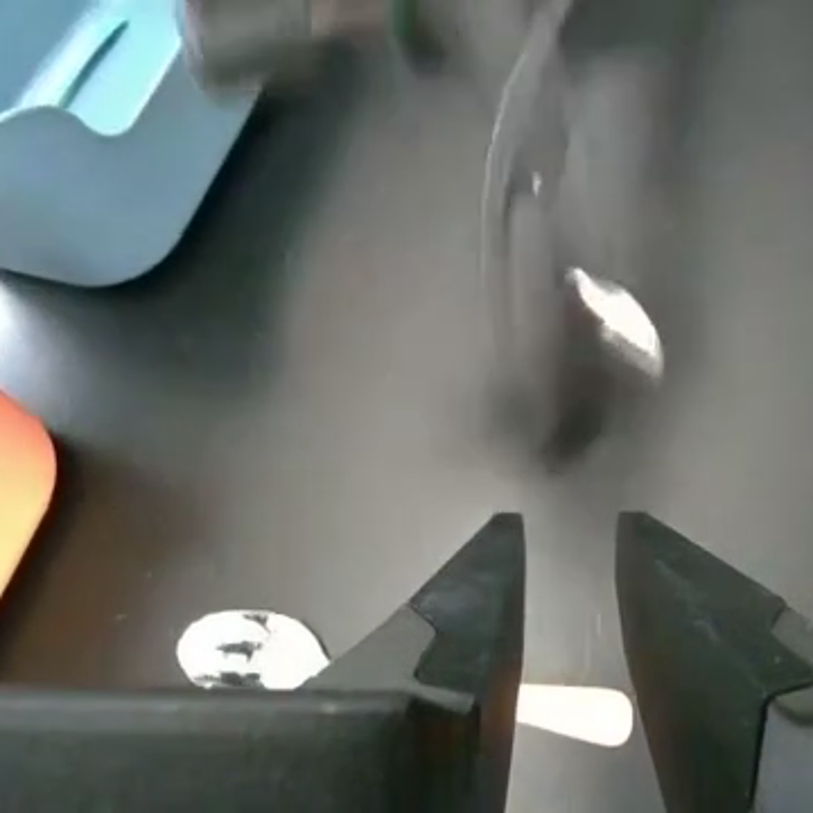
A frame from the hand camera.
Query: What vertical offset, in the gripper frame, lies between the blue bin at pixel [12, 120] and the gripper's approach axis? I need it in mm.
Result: 66 mm up in the tool frame.
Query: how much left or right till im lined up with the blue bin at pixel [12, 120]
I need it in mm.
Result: About 193 mm left, I think.
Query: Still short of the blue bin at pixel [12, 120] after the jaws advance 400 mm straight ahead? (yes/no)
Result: No.
